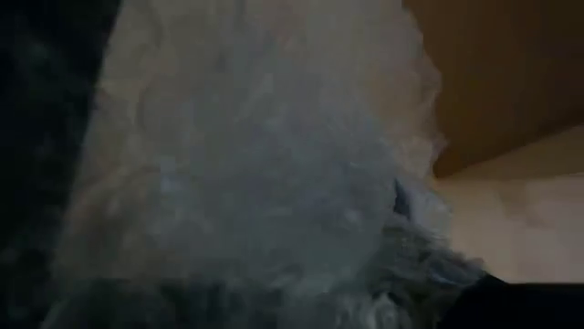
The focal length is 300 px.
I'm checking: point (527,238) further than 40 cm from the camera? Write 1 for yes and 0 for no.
0
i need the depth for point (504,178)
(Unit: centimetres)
It's 23.7 cm away.
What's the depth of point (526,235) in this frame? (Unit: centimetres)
22.6 cm, roughly.
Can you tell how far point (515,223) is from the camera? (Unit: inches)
Looks like 9.0 in.
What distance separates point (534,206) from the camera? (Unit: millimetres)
Estimated at 233 mm.
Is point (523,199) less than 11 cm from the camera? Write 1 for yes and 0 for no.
0
